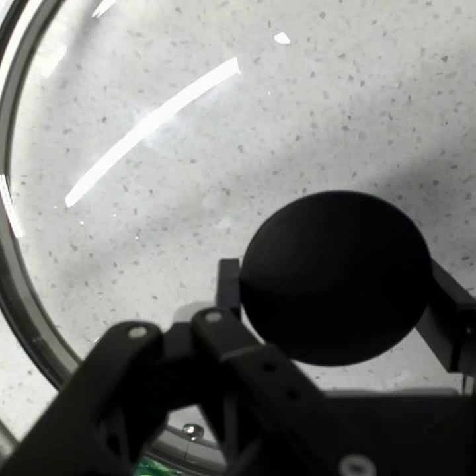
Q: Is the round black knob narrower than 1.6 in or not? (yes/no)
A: no
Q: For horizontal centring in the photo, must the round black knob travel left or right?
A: left
